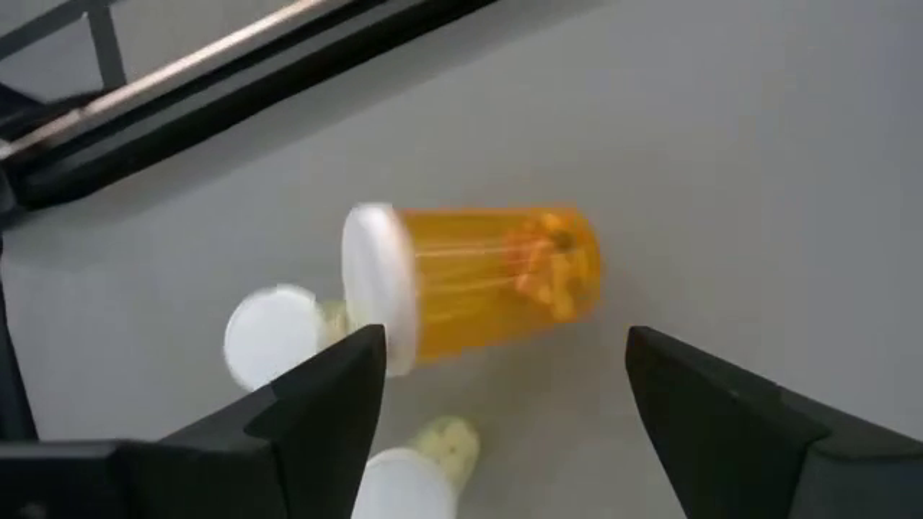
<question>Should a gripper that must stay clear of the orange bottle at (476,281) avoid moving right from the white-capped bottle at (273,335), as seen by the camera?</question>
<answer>yes</answer>
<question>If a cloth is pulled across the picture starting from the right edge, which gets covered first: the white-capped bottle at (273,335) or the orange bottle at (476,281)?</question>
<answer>the orange bottle</answer>
